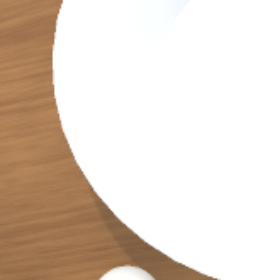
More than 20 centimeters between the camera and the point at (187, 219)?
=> Yes
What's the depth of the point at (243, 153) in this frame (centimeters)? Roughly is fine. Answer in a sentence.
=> Along the camera's viewing axis, the point at (243, 153) is 25 centimeters out.
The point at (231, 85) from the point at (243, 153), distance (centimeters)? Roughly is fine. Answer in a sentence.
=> The point at (243, 153) lies at a distance from the point at (231, 85) of about 3 centimeters.
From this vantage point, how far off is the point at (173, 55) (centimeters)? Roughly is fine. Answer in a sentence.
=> The point at (173, 55) appears at a camera distance of 24 centimeters.
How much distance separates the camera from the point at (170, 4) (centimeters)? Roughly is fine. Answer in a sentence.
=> Along the camera's viewing axis, the point at (170, 4) is 23 centimeters out.
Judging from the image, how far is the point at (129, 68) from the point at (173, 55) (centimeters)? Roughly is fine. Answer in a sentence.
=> The point at (129, 68) and the point at (173, 55) are 2 centimeters apart.
